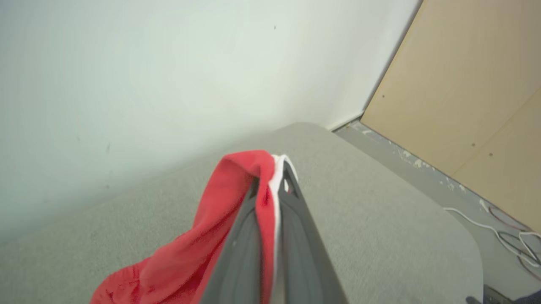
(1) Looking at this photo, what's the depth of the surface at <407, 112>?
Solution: ~109.4 cm
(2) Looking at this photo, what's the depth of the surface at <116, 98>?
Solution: ~34.4 cm
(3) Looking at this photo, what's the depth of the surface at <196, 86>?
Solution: ~44.1 cm
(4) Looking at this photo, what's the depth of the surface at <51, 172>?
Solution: ~32.7 cm
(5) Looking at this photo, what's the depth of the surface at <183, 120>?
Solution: ~46.1 cm
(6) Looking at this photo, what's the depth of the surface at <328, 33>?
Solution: ~65.5 cm
